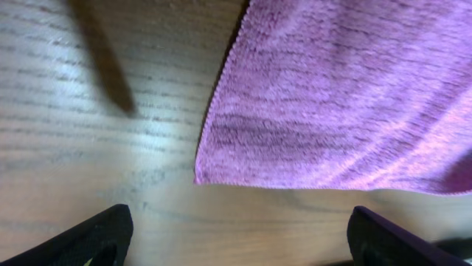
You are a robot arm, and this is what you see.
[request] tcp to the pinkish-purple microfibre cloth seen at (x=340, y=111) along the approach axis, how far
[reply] approx. 6.4 cm
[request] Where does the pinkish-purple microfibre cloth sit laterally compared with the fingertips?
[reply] right 6.2 cm
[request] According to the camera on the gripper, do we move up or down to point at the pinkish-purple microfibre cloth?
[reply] up
